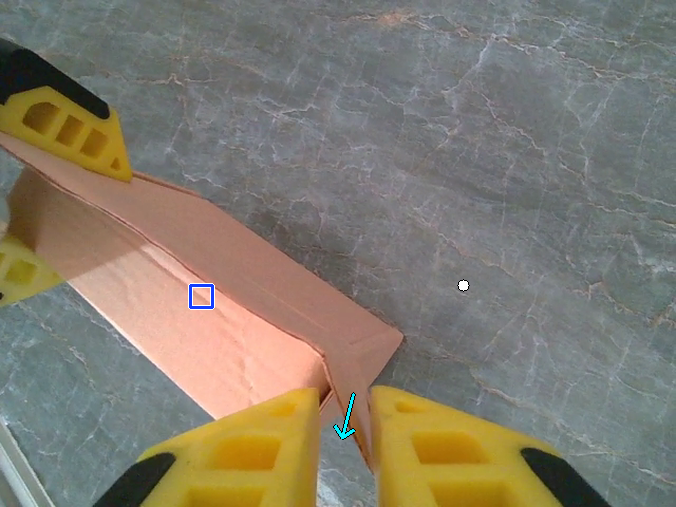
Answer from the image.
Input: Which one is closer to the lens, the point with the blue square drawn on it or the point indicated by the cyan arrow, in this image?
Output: The point with the blue square drawn on it.
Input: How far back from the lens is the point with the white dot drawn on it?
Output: 21.6 cm.
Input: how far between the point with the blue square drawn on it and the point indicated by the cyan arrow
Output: 12.9 cm.
